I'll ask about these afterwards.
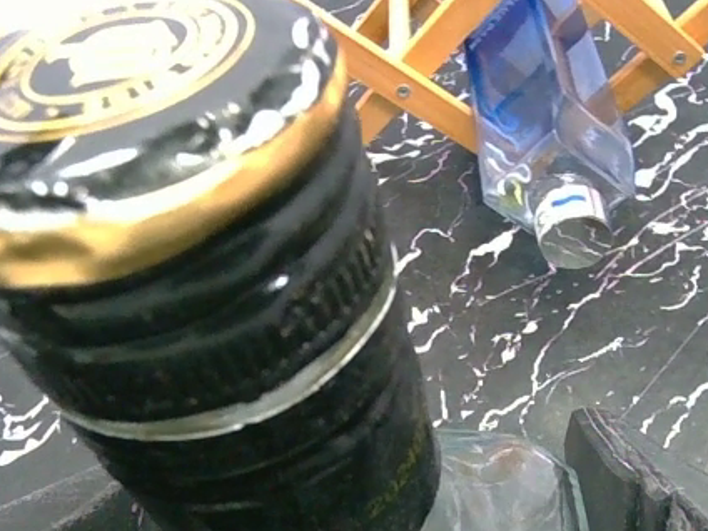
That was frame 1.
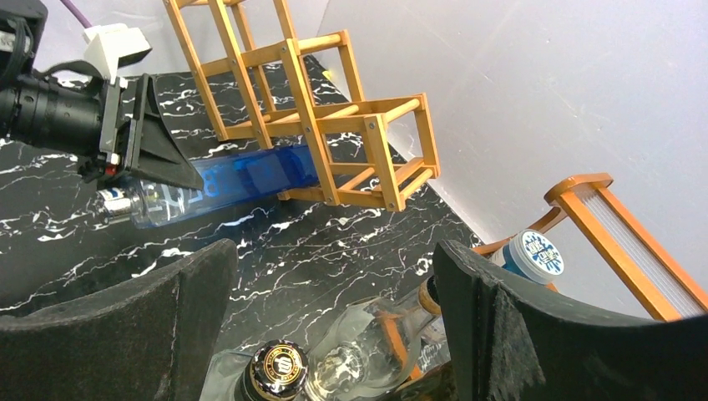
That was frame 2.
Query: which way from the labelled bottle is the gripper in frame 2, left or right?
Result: right
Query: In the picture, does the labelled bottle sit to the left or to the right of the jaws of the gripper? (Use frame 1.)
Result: right
